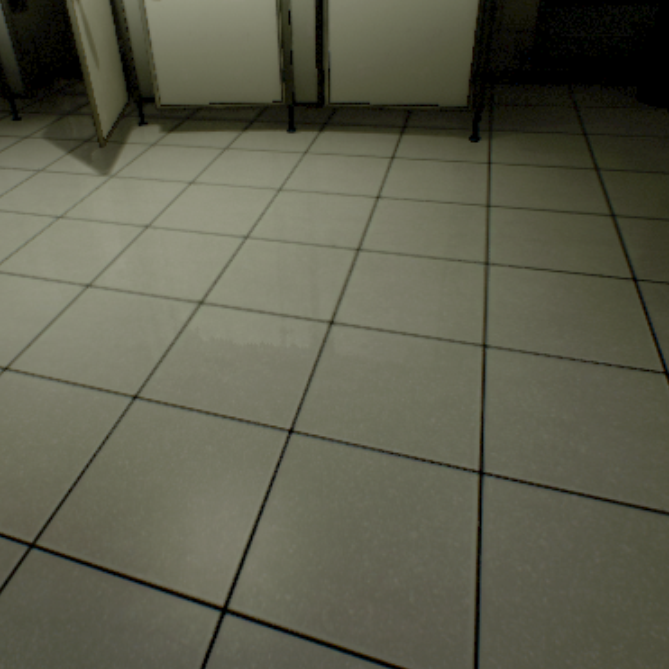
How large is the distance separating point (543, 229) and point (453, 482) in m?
1.40

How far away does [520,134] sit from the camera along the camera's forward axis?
3402mm

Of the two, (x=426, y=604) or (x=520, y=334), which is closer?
(x=426, y=604)

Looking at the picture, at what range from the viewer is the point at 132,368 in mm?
1857

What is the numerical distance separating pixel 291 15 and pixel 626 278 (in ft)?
7.21

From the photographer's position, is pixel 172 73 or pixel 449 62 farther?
pixel 172 73

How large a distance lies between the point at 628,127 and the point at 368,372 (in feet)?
8.51

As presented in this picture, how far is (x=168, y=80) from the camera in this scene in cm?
332

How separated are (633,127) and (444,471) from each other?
110 inches

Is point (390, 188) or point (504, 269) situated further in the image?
point (390, 188)

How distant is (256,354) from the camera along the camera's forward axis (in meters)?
1.92

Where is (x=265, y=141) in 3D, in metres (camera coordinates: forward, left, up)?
(3.42, 0.43, 1.20)

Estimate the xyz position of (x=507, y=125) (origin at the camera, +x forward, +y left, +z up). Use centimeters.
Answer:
(352, -103, 128)

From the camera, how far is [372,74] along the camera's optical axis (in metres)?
3.19

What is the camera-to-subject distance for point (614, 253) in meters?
2.40

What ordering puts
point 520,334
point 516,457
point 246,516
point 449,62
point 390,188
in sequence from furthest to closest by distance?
1. point 449,62
2. point 390,188
3. point 520,334
4. point 516,457
5. point 246,516

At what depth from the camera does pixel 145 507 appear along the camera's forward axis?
1477 millimetres

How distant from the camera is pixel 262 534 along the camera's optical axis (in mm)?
1438

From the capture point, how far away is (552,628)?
1.32 m

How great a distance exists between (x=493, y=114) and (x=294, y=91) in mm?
1286

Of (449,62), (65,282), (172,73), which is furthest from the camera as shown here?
(172,73)

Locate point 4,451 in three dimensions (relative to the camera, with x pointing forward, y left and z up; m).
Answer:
(1.59, 0.94, -0.33)

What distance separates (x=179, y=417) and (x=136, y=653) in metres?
0.62
